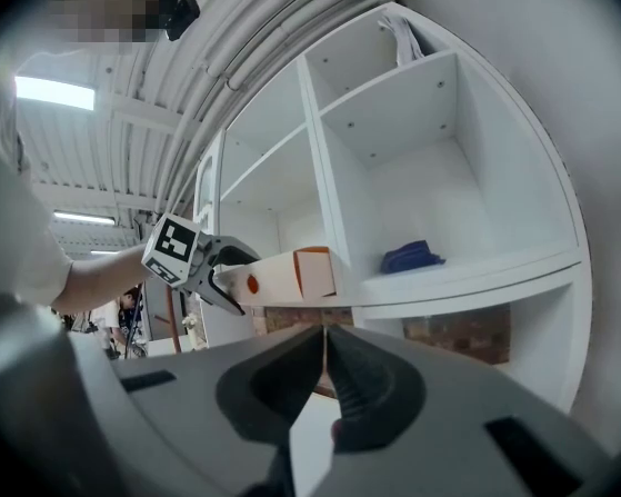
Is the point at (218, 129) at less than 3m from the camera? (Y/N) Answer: Y.
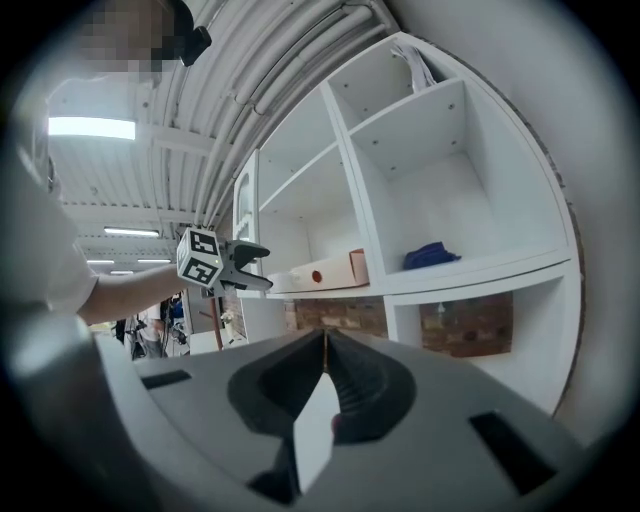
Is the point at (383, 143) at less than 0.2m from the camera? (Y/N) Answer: N.
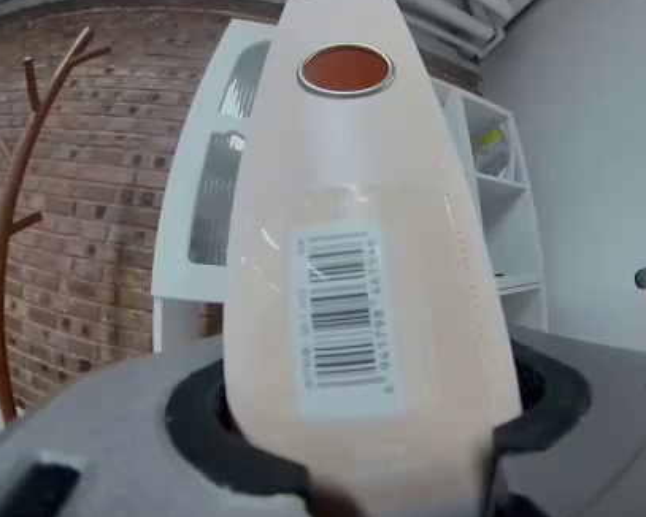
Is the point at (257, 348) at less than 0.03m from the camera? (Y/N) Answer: N.
